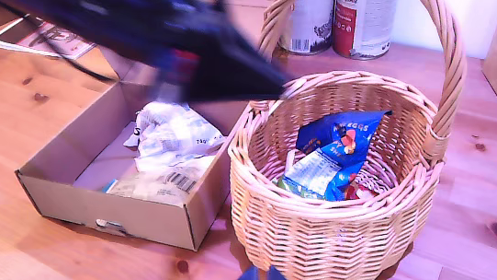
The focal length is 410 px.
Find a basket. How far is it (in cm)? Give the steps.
Location: (332, 247)
Edges: (249, 257), (461, 44)
Apparent size = √((461 − 249)² + (257 − 44)²) = 301 px
Actual size ≈ 23.7 cm
Distance from the camera = focal length × actual size ÷ apparent size = 410 × 23.7 ÷ 301 = 32.3 cm
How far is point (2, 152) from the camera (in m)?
0.572
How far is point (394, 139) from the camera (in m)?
0.463
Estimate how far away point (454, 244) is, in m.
0.426
